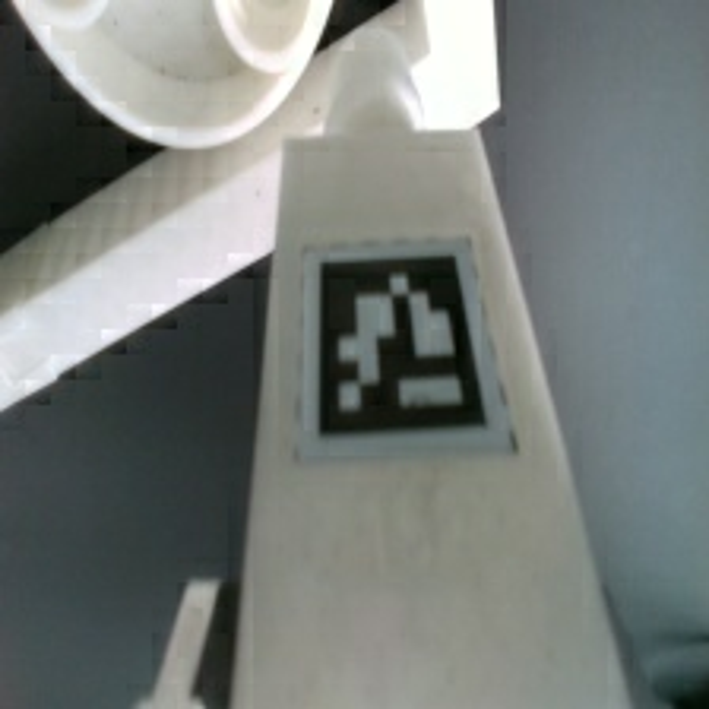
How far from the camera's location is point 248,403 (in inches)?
9.75

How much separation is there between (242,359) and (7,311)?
91 millimetres

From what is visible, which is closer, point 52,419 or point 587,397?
point 52,419

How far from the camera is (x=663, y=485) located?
0.314 m

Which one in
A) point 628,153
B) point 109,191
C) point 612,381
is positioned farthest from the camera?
point 612,381

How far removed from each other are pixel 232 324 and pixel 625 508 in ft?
0.823

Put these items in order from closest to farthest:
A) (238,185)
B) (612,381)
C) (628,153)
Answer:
(238,185)
(628,153)
(612,381)

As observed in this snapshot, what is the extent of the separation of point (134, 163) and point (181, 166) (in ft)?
0.084

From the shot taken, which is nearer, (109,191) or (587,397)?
(109,191)

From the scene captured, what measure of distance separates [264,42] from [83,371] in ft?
0.448

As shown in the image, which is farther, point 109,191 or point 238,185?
point 109,191

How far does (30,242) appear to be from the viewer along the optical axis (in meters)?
0.197

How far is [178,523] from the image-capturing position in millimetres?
275

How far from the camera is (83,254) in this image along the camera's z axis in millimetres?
177

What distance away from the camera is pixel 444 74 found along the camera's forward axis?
0.161 metres

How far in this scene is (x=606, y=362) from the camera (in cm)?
26.5

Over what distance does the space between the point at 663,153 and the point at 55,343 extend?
0.822ft

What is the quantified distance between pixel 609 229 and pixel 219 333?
0.181m

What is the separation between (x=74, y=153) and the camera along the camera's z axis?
0.189m

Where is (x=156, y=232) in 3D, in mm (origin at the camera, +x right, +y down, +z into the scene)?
(-69, -22, 171)

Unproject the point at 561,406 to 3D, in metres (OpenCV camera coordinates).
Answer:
(0.111, 0.018, 0.275)

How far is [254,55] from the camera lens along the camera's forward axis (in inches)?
5.90

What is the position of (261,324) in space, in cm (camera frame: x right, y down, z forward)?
(-4.5, -0.6, 23.0)
